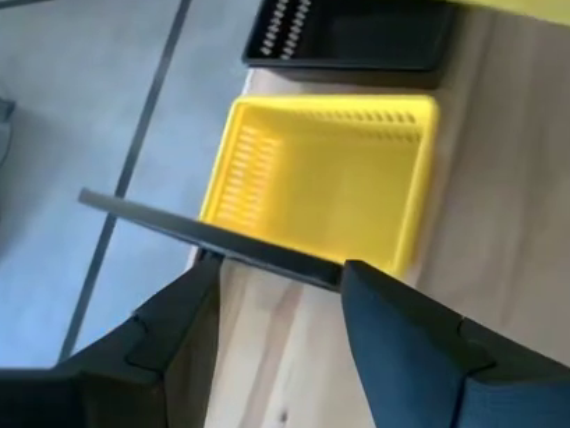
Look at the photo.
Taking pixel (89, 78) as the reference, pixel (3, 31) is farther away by 0.696 m.
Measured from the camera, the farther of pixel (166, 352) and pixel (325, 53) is pixel (325, 53).
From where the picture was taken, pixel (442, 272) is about 0.349 m away.
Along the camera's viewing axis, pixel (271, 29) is 0.417 m out.
